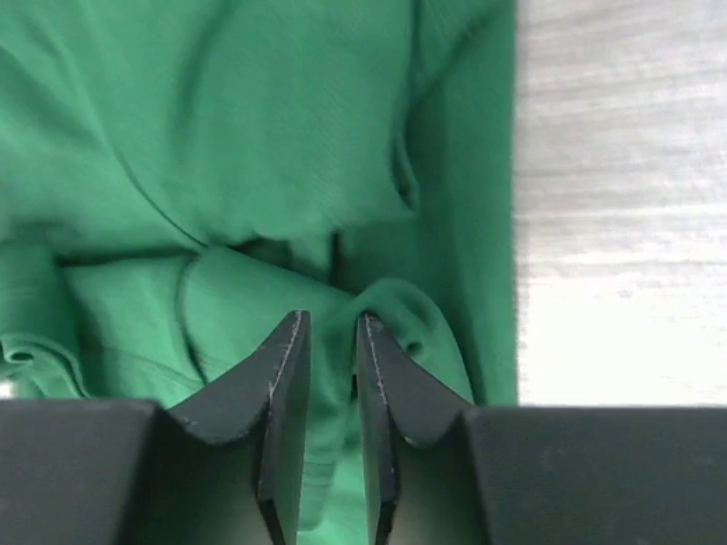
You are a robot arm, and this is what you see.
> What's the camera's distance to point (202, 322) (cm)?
19.3 centimetres
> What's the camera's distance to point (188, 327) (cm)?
19.6 centimetres
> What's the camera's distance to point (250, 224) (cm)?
18.3 centimetres
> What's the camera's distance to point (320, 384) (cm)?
16.2 centimetres
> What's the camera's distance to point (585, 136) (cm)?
15.3 centimetres
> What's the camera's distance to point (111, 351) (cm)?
21.5 centimetres
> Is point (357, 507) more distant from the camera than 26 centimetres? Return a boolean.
False
